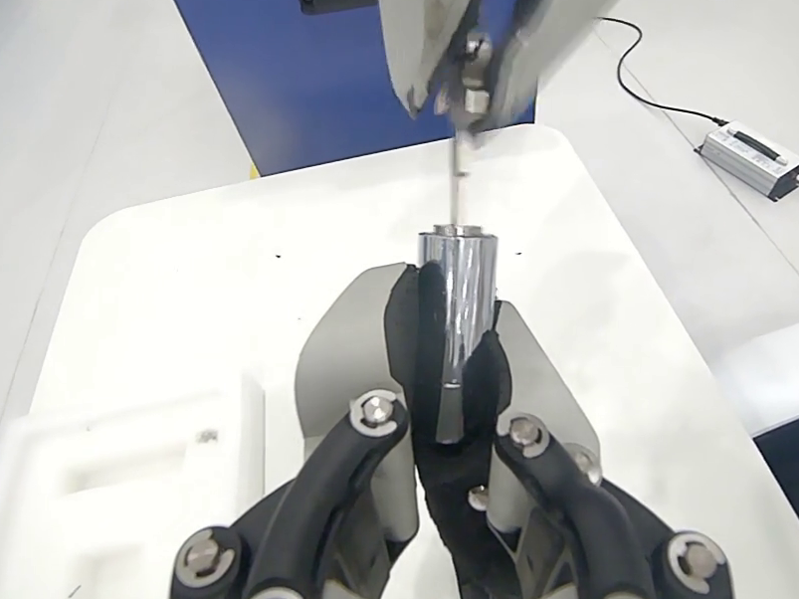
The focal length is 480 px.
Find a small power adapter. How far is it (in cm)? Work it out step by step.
Pixel: (761, 162)
Edges: (709, 133), (798, 185)
Apparent span = sqrt((798 - 709)^2 + (185 - 133)^2) = 103 px
Real span ≈ 28.7 cm
Depth = focal length * real span / apparent span = 480 * 28.7 / 103 = 133.7 cm
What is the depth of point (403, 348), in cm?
10.4
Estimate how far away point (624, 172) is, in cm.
143.3
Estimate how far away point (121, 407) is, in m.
0.378
